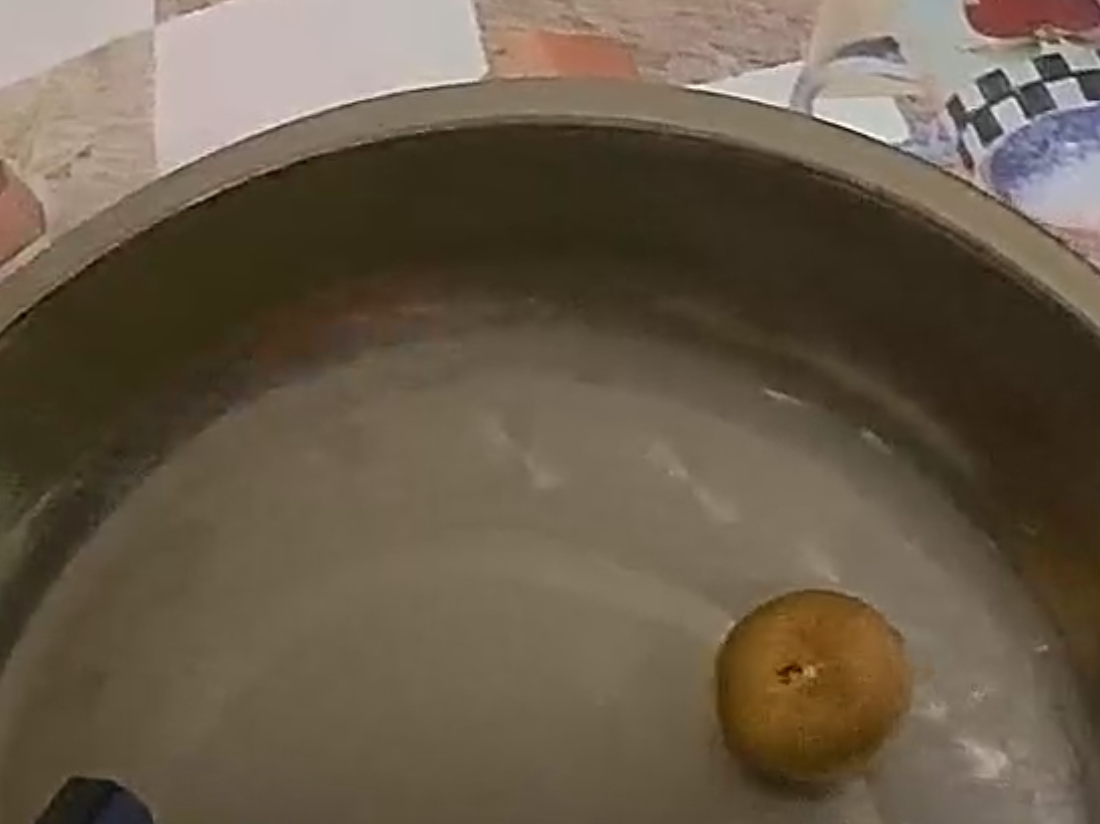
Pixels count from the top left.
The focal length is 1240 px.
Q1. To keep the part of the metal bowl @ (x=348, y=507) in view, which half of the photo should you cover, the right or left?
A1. right

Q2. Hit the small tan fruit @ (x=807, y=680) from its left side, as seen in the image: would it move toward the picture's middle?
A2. no

